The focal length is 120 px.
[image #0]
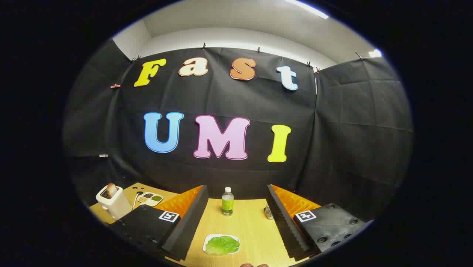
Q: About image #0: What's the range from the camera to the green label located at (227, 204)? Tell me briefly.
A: Approximately 522 millimeters.
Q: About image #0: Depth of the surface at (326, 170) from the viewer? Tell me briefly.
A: Roughly 708 millimeters from the viewpoint.
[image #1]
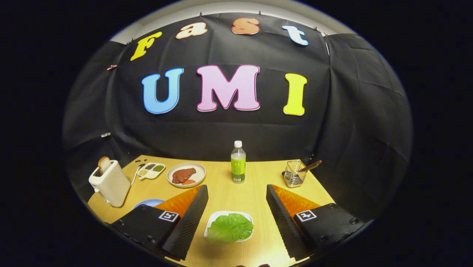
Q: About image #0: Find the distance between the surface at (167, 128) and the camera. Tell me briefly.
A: The camera is 733 millimeters from the surface at (167, 128).
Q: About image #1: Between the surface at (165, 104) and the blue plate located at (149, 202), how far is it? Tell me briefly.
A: Around 633 millimeters.
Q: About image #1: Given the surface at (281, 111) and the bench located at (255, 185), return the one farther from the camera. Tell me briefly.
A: Farther: the surface at (281, 111)
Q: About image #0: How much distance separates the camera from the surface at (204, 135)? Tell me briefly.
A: Around 771 millimeters.
